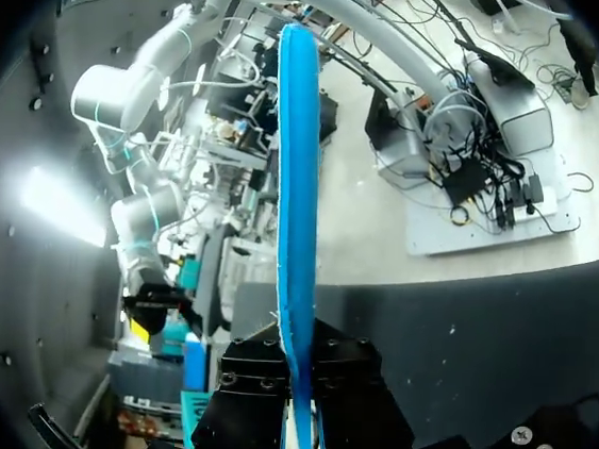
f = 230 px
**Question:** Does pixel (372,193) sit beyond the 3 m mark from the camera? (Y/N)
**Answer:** N

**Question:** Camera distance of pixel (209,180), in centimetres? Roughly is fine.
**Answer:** The camera sees pixel (209,180) at a depth of 359 cm.

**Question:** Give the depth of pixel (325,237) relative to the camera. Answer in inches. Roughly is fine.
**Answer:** Along the camera's viewing axis, pixel (325,237) is 65 in out.

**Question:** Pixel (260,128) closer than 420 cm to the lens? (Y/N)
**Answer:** Y

